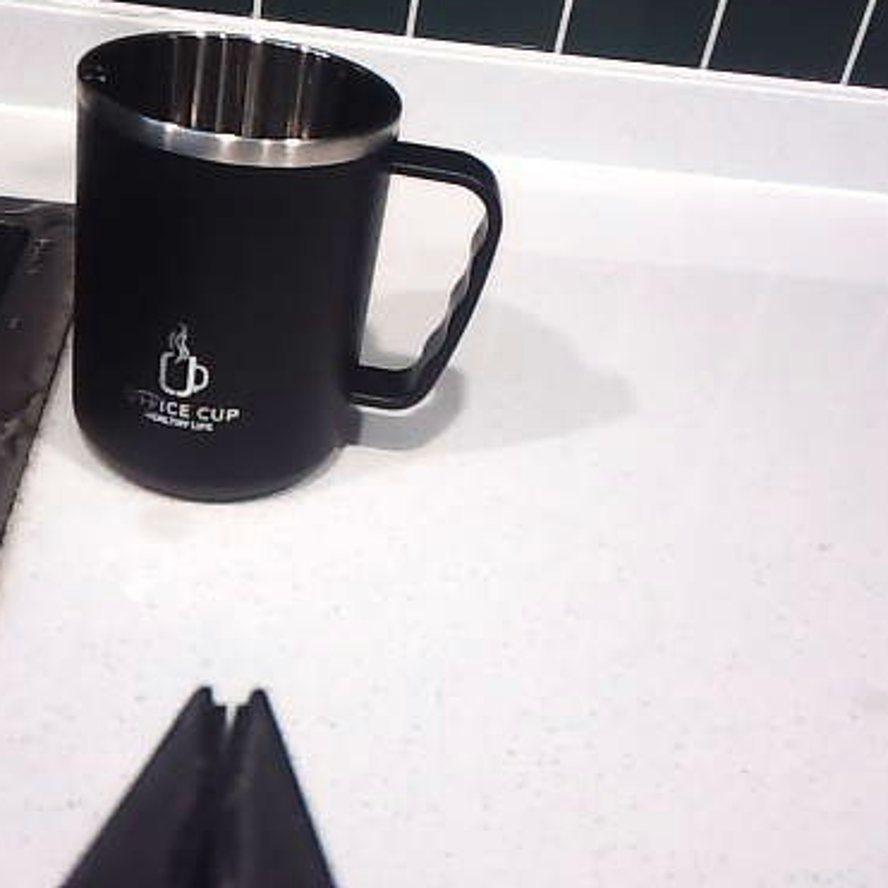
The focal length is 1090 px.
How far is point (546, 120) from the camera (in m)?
0.560
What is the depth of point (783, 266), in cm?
50.0
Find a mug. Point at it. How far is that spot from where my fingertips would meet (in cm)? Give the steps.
Where the fingertips would meet: at (242, 734), depth ≈ 9.6 cm
Mug: at (238, 156), depth ≈ 24.9 cm
Ahead = object depth - fingertip depth = 24.9 - 9.6 = 15.3 cm
Right of the fingertips ≈ -1.5 cm
Down from the fingertips ≈ -7.2 cm
Straight-line distance = √(ahead² + right² + down²) = √(15.3² + (-1.5)² + (-7.2)²) = 17.0 cm
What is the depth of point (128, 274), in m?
0.272
